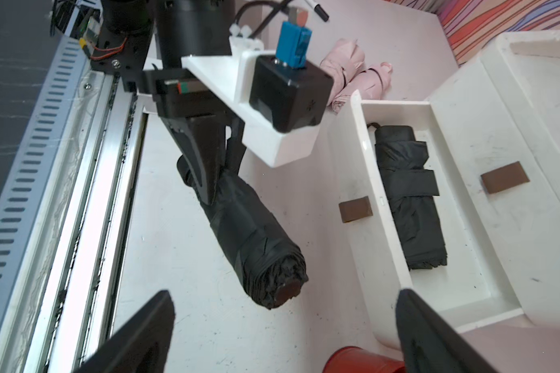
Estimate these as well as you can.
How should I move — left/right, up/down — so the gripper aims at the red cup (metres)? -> 0.071 m to the right and 0.236 m down
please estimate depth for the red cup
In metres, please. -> ~0.287 m
